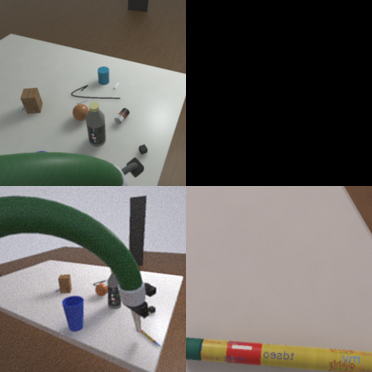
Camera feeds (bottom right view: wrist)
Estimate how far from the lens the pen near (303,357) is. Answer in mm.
145 mm

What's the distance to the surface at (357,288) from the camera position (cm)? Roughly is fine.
16 cm

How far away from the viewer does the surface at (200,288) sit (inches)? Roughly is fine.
6 in

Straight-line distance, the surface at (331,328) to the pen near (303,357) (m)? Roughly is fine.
0.02 m

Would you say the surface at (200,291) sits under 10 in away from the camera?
yes

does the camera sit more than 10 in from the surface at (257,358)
no

